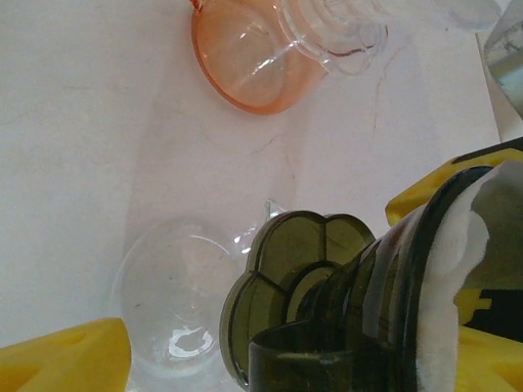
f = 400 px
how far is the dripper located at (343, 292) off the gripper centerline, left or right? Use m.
right 0.023 metres
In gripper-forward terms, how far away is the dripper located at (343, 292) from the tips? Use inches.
around 1.0 inches
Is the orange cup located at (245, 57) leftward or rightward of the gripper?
left
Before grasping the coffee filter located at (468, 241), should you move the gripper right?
yes
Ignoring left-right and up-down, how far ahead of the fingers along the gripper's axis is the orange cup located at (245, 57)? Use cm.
around 23.8 centimetres
